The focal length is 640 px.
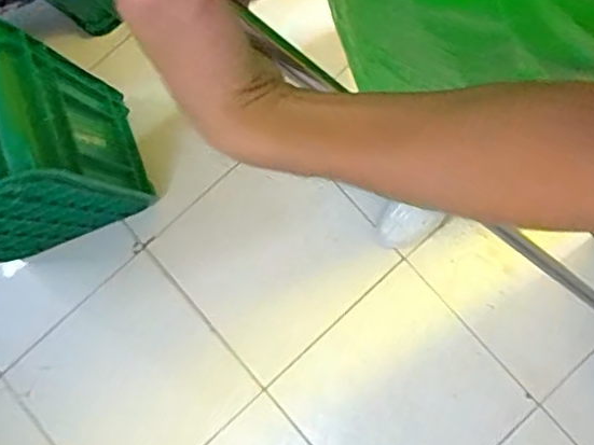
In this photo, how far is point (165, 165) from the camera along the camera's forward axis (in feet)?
4.558

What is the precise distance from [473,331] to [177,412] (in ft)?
2.070

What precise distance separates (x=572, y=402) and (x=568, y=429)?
0.051 m

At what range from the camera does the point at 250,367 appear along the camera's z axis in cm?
136.9

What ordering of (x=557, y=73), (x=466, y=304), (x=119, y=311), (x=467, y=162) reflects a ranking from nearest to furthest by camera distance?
(x=467, y=162) → (x=557, y=73) → (x=466, y=304) → (x=119, y=311)

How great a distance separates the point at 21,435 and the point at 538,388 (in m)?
1.046

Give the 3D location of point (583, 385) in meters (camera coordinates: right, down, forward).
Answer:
(0.568, 0.319, 1.256)

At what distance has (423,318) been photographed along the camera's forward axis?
134.8cm

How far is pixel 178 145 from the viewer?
1391 millimetres

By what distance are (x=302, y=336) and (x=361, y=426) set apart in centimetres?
21.6

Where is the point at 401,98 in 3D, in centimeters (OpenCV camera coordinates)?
(5.8, -6.8, 34.3)

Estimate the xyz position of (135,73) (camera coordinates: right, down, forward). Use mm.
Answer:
(-355, -333, 1429)

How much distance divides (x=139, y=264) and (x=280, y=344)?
13.65 inches

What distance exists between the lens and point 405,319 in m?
1.350

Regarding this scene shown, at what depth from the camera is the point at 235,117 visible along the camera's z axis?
0.333 meters

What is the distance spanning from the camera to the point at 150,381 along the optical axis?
55.58 inches

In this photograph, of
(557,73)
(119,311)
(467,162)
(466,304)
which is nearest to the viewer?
(467,162)

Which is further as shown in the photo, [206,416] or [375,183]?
[206,416]

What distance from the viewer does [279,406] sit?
4.429 ft

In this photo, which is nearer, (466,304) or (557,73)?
(557,73)

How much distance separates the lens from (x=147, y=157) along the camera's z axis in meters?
1.379

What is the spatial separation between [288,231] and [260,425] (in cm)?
39.1

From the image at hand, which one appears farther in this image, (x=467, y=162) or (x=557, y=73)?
(x=557, y=73)
